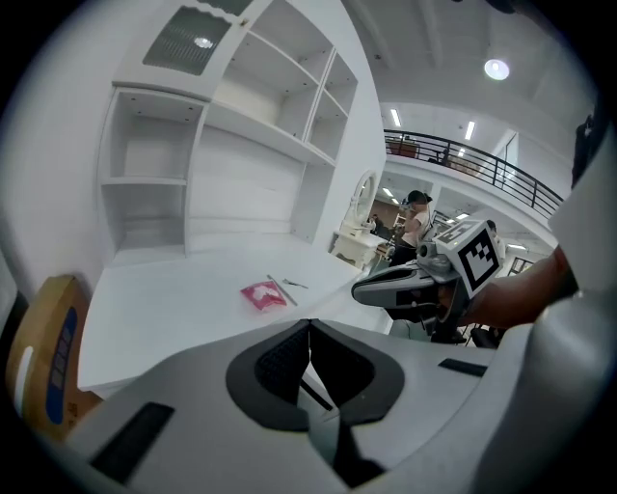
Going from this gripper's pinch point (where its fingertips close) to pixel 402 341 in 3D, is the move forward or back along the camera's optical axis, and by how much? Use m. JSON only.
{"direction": "back", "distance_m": 0.048}

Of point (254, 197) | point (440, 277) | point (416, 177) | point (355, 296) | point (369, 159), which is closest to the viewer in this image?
point (440, 277)

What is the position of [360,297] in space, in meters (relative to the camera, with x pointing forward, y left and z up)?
(0.183, -0.070, -0.066)

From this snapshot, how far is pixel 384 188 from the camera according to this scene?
4.743 metres

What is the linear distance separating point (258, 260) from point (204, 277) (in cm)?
22.4

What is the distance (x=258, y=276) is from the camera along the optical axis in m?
0.468

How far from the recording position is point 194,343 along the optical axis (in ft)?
0.662

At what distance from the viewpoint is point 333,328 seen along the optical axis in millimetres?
93

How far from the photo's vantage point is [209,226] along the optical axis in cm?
64.1

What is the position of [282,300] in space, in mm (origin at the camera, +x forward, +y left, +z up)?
(368, 65, -137)

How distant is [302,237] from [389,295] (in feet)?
2.884

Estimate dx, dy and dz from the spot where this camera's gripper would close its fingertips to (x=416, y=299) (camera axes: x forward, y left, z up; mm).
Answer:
(37, -124, -8)

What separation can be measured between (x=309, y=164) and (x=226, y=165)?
21.14 inches

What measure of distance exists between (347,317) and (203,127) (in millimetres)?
1034

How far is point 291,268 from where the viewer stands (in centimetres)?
57.9

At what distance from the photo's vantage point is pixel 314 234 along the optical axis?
0.951m

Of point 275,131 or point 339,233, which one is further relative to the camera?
point 339,233

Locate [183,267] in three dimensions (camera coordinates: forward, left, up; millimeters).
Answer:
(375, 388, -60)

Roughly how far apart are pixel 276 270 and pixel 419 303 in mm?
463

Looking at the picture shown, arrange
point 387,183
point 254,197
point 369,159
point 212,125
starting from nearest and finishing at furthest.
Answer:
point 212,125 → point 254,197 → point 369,159 → point 387,183

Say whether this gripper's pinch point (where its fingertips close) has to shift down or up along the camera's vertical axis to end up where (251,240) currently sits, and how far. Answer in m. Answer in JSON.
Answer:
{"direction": "up", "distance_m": 0.094}

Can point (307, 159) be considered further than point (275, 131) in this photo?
Yes

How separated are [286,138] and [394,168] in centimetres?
428.5

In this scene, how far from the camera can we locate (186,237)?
1.321 feet

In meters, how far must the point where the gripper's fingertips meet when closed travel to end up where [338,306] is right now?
0.589

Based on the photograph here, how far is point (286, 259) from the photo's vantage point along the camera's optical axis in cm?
64.9

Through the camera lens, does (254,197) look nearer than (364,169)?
Yes
